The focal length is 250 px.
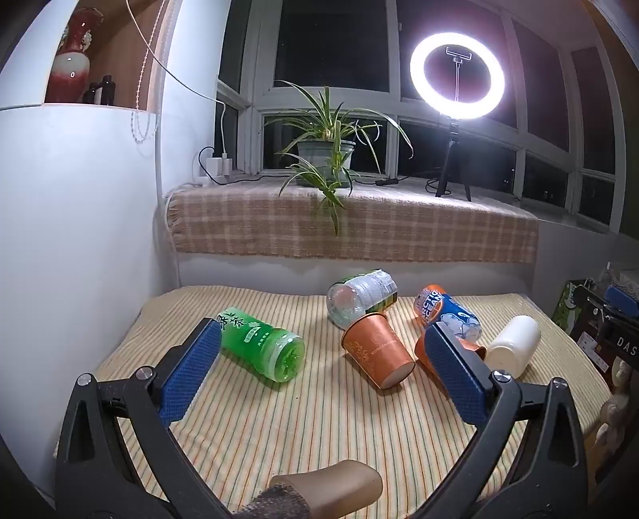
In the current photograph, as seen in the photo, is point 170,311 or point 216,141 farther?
point 216,141

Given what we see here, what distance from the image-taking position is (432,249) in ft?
1.62

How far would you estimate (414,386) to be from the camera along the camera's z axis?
26.4 centimetres

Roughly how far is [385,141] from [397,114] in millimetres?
164

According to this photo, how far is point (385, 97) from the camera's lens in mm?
1047

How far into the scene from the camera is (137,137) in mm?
349

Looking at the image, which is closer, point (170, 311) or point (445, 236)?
point (170, 311)

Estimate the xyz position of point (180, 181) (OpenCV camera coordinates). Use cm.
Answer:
(-35.7, -18.3, 53.7)

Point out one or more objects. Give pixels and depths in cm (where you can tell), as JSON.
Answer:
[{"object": "clear bottle", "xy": [362, 298]}, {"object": "green bottle", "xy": [262, 343], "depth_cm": 26.0}, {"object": "plaid-covered ledge", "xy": [352, 224], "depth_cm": 47.9}, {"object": "ring light", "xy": [457, 76]}, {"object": "blue-orange bottle", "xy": [445, 310], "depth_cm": 33.5}, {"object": "potted plant", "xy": [326, 154]}]

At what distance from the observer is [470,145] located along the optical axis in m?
1.14

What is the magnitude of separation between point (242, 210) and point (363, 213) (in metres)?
0.24

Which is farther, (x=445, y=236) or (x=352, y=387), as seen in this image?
(x=445, y=236)

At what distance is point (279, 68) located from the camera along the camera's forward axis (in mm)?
1005

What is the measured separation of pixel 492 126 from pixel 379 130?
774 millimetres

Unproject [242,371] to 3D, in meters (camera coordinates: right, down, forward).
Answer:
(-0.101, 0.153, 0.281)

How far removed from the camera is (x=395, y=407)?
235 mm

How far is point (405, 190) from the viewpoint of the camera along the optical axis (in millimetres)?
606

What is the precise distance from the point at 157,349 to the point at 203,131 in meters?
0.62
